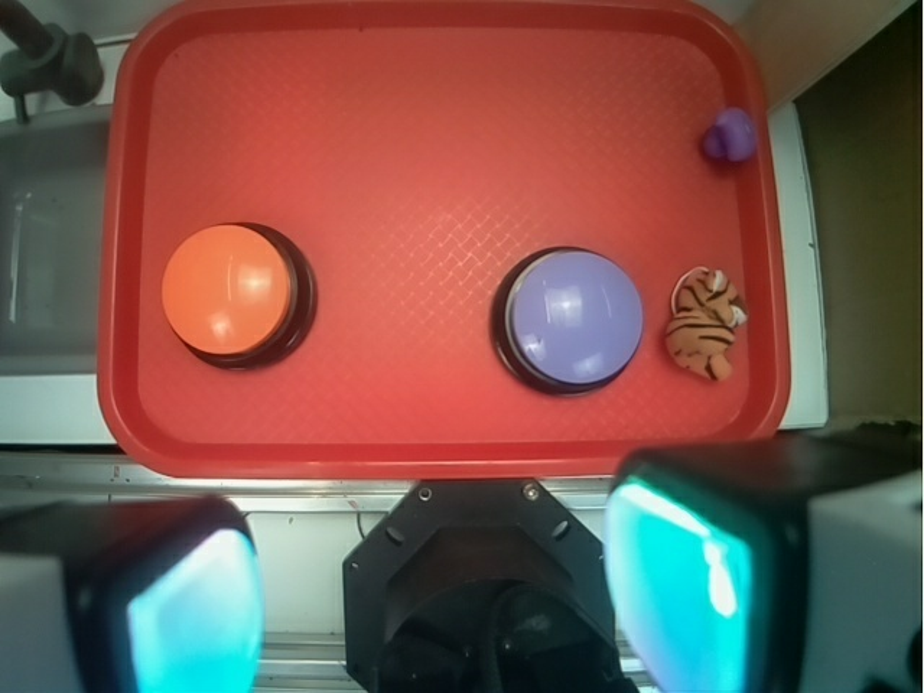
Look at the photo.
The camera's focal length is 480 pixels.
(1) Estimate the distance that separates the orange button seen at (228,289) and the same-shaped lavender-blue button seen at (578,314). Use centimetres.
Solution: 18.6cm
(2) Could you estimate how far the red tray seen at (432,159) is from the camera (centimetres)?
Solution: 29.5cm
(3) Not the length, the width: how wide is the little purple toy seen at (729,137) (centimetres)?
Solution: 3.0cm
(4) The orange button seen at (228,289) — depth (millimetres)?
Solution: 248mm
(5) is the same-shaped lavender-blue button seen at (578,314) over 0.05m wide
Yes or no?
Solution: Yes
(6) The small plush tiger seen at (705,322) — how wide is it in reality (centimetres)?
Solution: 3.9cm
